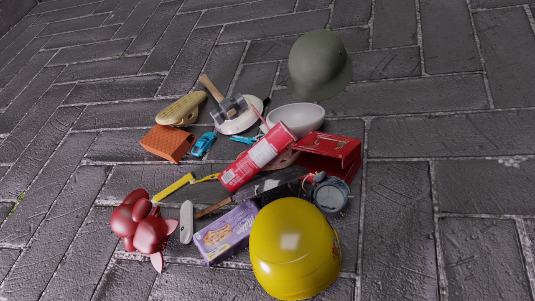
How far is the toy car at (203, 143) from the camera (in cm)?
125.1
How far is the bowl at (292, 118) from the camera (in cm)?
115.1
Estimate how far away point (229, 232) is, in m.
0.946
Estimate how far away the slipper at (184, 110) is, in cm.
135.7
